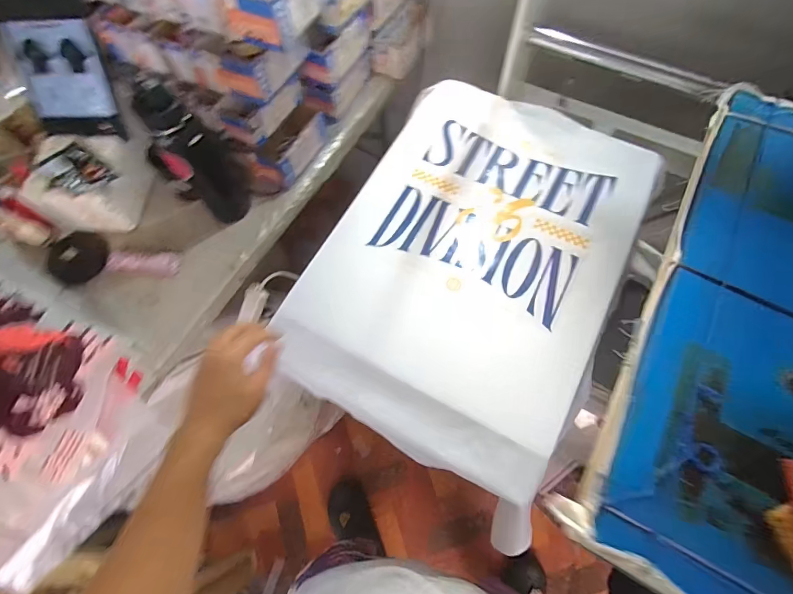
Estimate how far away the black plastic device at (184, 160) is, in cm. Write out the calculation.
Opposite edges: (132, 100), (250, 207)
Real span ≈ 27.4 cm
Span in pixels = √((250 - 132)² + (207 - 100)²) = 159 px
Focal length ≈ 390 px
Depth = focal length × real span / span in pixels = 390 × 27.4 / 159 = 67.2 cm
